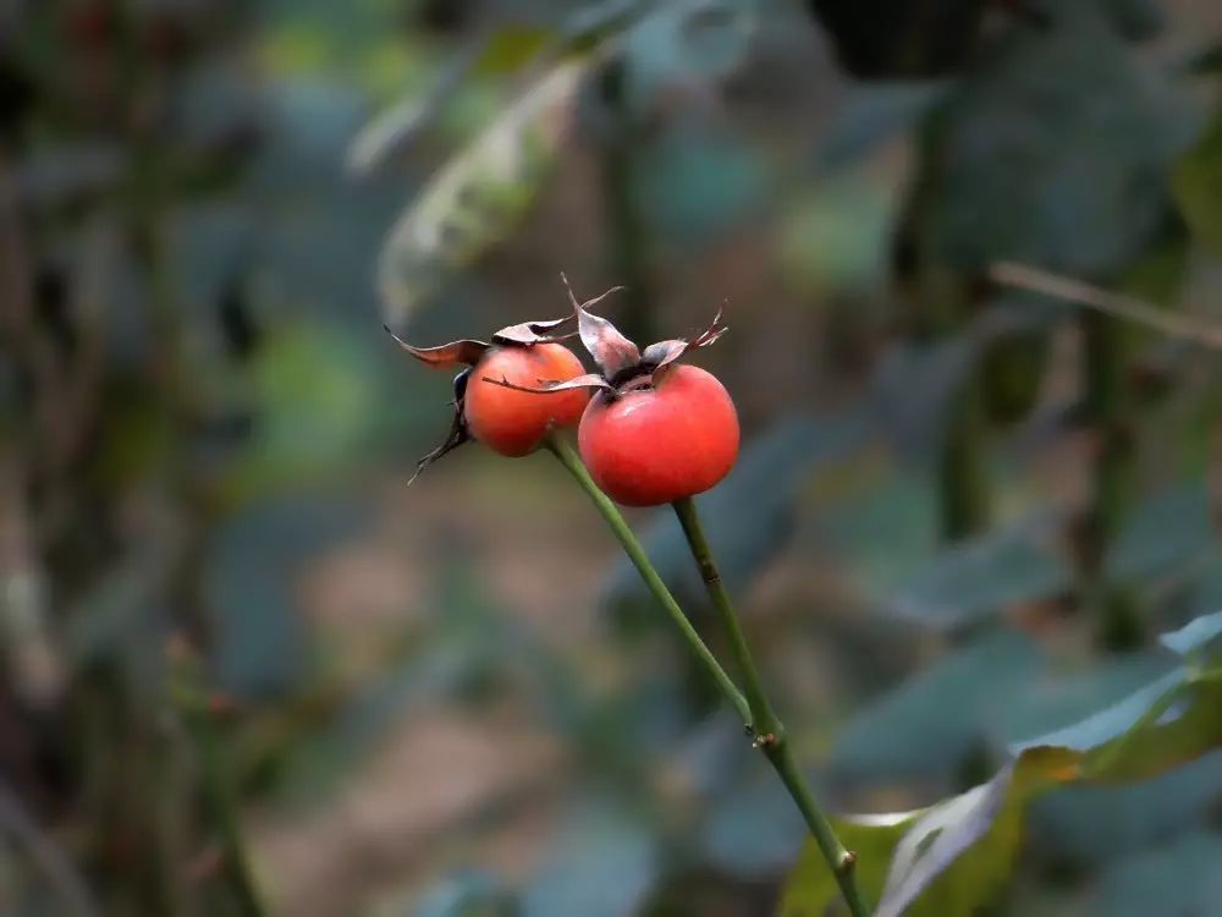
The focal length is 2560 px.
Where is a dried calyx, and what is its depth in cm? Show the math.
Position in the image: (617, 352)
Edge pixels: (483, 377), (725, 330)
Size in the image = √((725 − 483)² + (377 − 330)²) = 247 px
True size ≈ 2.7 cm
Depth = focal length × true size / size in the image = 2560 × 2.7 / 247 = 28.0 cm
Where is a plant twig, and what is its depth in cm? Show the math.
Position in the image: (649, 575)
Edge pixels: (554, 435), (749, 721)
Size in the image = √((749 − 554)² + (721 − 435)²) = 346 px
True size ≈ 3.7 cm
Depth = focal length × true size / size in the image = 2560 × 3.7 / 346 = 27.4 cm
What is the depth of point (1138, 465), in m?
0.429
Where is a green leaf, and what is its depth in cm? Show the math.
Position in the image: (478, 192)
Edge pixels: (385, 309), (590, 60)
Size in the image = √((590 − 385)² + (309 − 60)²) = 323 px
True size ≈ 4.7 cm
Depth = focal length × true size / size in the image = 2560 × 4.7 / 323 = 37.3 cm
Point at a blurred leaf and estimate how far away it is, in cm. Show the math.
Position in the image: (1047, 563)
Edge pixels: (881, 602), (1209, 521)
Size in the image = √((1209 − 881)² + (602 − 521)²) = 338 px
True size ≈ 5.3 cm
Depth = focal length × true size / size in the image = 2560 × 5.3 / 338 = 40.1 cm
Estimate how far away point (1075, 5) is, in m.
0.401
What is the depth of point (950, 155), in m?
0.401
